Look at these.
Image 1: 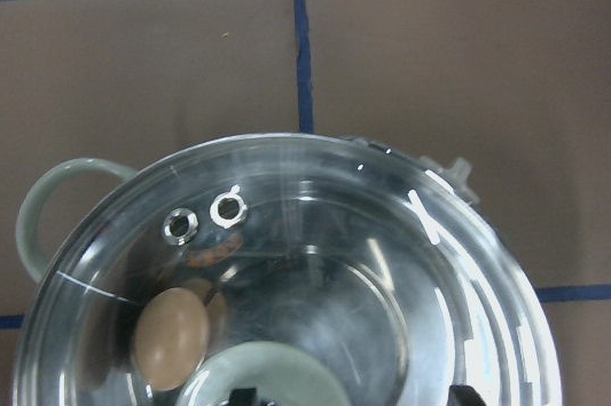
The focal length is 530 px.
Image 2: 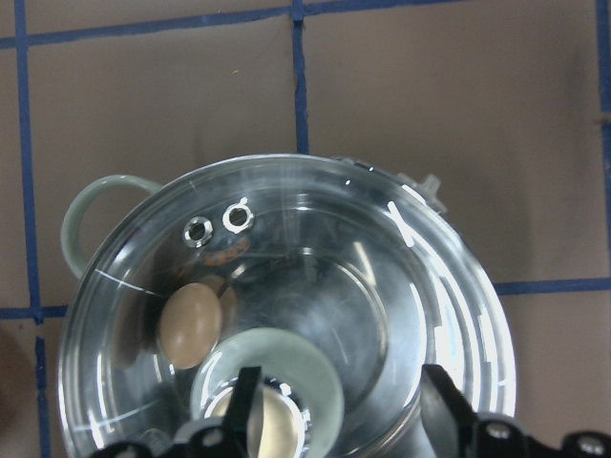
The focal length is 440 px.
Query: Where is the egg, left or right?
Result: left
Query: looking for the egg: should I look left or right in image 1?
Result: left
